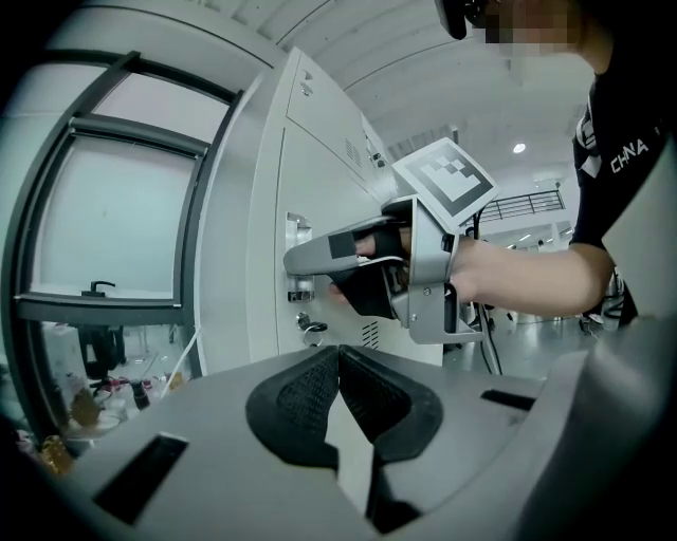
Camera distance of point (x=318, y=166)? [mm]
247 millimeters
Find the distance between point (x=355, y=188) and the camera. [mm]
347 millimeters
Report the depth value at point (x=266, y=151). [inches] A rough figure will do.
7 inches
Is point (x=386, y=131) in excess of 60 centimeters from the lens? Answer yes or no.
yes
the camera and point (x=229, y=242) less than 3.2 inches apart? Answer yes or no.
no
